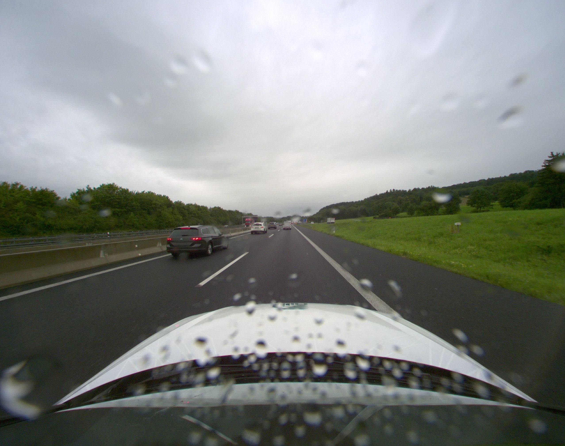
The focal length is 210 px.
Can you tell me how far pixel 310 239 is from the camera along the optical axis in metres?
19.7

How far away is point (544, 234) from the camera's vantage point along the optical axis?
29.0ft

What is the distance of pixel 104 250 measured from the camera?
8590 millimetres

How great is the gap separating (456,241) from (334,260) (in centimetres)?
777

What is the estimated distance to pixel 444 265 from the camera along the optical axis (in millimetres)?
7041

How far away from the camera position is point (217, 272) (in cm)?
676

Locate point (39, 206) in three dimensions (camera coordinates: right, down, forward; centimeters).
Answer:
(-5016, -338, 4553)

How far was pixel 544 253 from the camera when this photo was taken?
278 inches

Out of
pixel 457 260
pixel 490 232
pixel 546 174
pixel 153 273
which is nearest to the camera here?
pixel 153 273

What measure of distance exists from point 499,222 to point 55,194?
80190 mm

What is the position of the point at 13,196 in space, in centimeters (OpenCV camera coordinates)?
(-5514, -532, 4539)

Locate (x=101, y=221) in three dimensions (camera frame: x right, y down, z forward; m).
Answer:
(-44.22, -0.43, 53.70)

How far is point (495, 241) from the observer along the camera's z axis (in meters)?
9.67

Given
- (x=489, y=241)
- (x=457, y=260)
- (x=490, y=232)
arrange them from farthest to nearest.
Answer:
(x=490, y=232) > (x=489, y=241) > (x=457, y=260)

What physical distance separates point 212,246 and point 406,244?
37.4ft

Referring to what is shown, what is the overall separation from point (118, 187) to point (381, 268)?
78673mm

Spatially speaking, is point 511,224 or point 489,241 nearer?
point 489,241

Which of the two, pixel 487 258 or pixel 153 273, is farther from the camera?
pixel 487 258

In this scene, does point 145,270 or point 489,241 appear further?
point 489,241

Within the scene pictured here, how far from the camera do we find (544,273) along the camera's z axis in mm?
5746

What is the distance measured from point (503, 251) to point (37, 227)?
6303cm

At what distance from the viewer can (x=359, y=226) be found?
3352cm

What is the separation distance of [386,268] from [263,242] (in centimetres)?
1140
